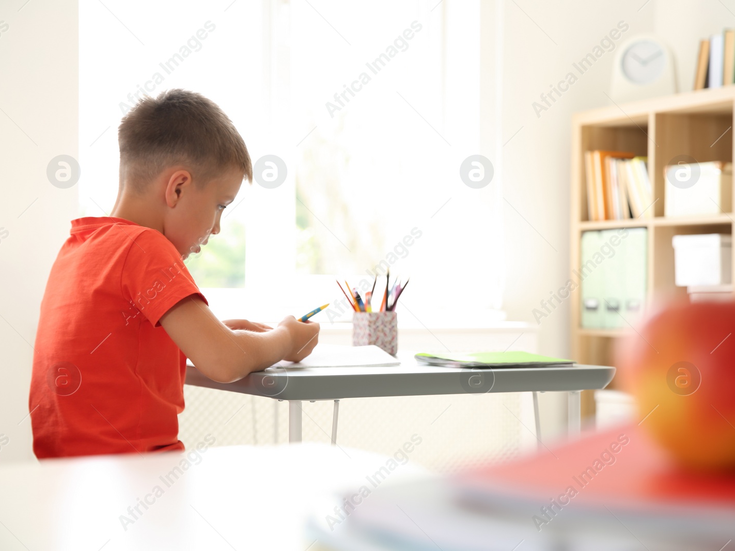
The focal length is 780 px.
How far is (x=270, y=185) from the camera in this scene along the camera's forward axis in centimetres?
275

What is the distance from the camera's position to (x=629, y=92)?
299 cm

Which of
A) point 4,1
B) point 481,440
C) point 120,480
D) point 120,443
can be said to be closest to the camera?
point 120,480

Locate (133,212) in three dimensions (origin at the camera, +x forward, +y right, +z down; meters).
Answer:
(1.25, -0.38, -0.10)

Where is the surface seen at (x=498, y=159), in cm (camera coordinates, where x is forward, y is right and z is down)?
(300, 51, -45)

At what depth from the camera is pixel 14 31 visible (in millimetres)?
2202

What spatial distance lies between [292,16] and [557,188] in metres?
1.23

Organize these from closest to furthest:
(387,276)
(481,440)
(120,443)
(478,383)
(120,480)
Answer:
(120,480) → (120,443) → (478,383) → (387,276) → (481,440)

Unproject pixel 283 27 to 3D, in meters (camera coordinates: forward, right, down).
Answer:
(2.79, -0.30, -0.89)

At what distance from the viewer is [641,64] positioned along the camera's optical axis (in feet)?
9.88

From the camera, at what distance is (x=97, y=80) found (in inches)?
98.7

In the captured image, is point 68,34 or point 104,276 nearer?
point 104,276

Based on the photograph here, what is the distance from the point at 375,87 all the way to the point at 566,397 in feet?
4.77

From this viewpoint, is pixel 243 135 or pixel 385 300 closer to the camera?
pixel 385 300

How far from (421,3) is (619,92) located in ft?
2.78

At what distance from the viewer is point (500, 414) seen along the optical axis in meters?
2.79

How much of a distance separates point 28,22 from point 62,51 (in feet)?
0.38

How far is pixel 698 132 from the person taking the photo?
9.45 feet

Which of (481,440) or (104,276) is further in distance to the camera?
(481,440)

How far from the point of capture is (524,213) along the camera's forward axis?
3.05 m

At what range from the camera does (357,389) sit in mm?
1118

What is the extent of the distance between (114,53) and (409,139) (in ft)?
3.69

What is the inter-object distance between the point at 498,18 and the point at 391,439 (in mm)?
1634
